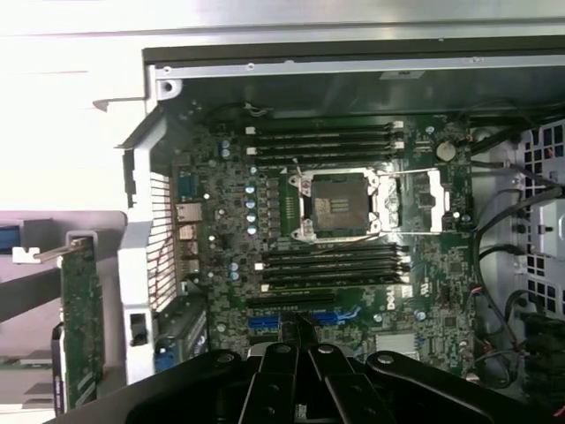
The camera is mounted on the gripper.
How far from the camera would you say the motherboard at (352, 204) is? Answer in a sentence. From the viewpoint of this photo, the motherboard at (352, 204) is 36 centimetres away.
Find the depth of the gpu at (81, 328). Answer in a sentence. The camera sees the gpu at (81, 328) at a depth of 31 centimetres.
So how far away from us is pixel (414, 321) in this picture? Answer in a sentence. The camera sees pixel (414, 321) at a depth of 37 centimetres.
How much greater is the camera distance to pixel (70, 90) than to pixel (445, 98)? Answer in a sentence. Pixel (70, 90) is more remote from the camera than pixel (445, 98) by 6 centimetres.
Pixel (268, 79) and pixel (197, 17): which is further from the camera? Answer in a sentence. Given pixel (268, 79) and pixel (197, 17), the farther one from the lens is pixel (197, 17).
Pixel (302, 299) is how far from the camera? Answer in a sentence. Pixel (302, 299) lies at roughly 36 centimetres from the camera.
